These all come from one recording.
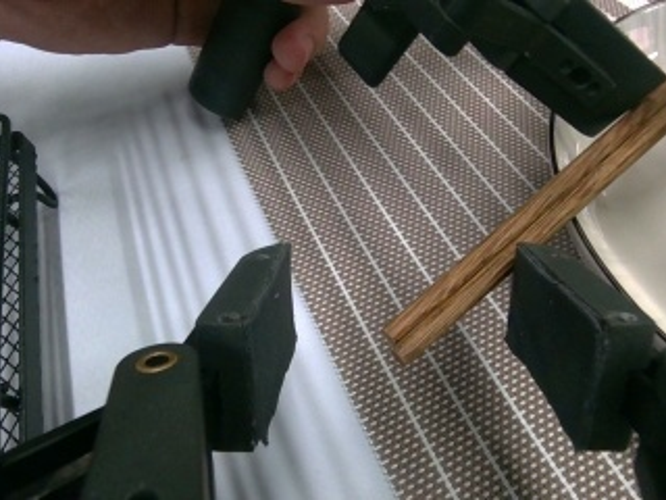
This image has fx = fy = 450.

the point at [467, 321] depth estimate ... 0.132 m.
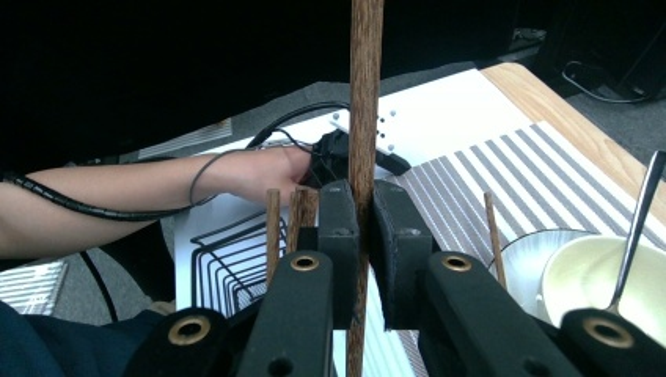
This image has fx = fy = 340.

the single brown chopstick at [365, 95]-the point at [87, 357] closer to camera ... The single brown chopstick at [365, 95].
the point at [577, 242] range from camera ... 0.284 m.
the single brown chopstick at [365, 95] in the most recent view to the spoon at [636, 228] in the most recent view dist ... 0.304 m.
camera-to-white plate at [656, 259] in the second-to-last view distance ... 0.126 m.
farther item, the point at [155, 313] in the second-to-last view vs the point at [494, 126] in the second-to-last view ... The point at [494, 126] in the second-to-last view.
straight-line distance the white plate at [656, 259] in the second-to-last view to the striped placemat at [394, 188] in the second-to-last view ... 0.086 m.
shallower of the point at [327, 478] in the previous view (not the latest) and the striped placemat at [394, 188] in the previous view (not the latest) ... The point at [327, 478] in the previous view (not the latest).
